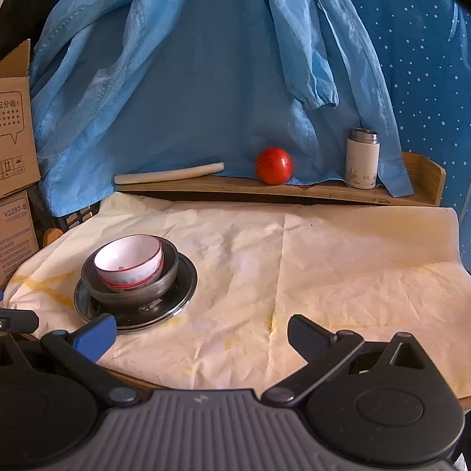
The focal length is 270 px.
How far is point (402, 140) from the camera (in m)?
0.44
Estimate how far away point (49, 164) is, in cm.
41.0
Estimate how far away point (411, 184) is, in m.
0.42
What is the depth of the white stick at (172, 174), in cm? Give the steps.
Actual size ≈ 24.5 cm
Edges: (114, 181), (224, 168)
Apparent size = √((224 - 114)² + (181 - 168)²) = 111 px
Depth = focal length · actual size / apparent size = 270 · 24.5 / 111 = 59.6 cm
